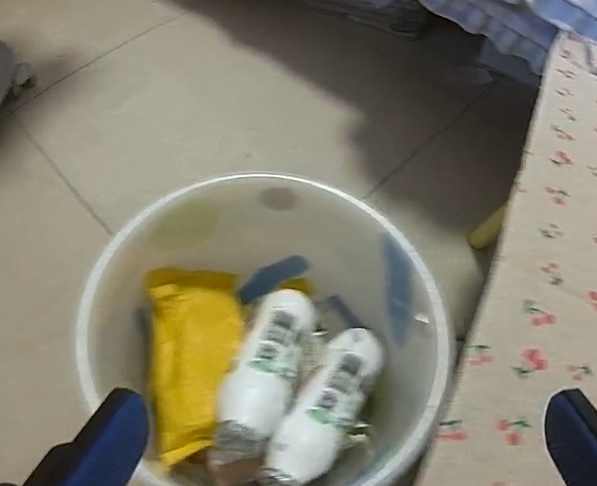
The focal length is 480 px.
Q1. Guess how far the spot at pixel x=487, y=83 is from the lens. (Unit: inches)
A1. 32.5

Q2. distance camera the yellow packet located at x=191, y=350
(Unit: inches)
A2. 10.7

Q3. 5 in: is the white bin located at x=98, y=285 farther than that from the camera? True or false?
A3. True.

Q4. farther from camera: the spot at pixel x=445, y=481 or the spot at pixel x=127, y=71?
A4. spot at pixel x=127, y=71

Q5. In this picture, how far from the camera is the spot at pixel x=181, y=51? (Unit: inches)
A5. 32.5

Q6. I'd like the distance from the camera to the spot at pixel x=84, y=197. (Unit: inches)
A6. 25.0

Q7. Please compute the straight-line distance between the yellow packet located at x=191, y=350 and the spot at pixel x=487, y=83. (Unit: inches)
A7. 31.1

Q8. From where this photo was taken, how far away is the spot at pixel x=358, y=244? (Unit: inches)
A8. 10.8

